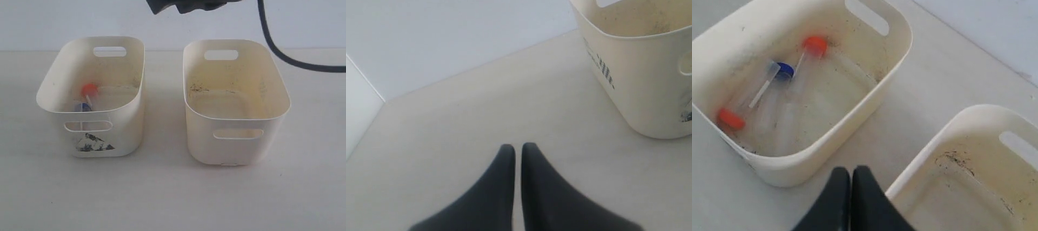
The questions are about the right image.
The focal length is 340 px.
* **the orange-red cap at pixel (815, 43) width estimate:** 1.5 inches
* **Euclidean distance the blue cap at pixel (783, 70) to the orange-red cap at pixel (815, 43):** 2.9 inches
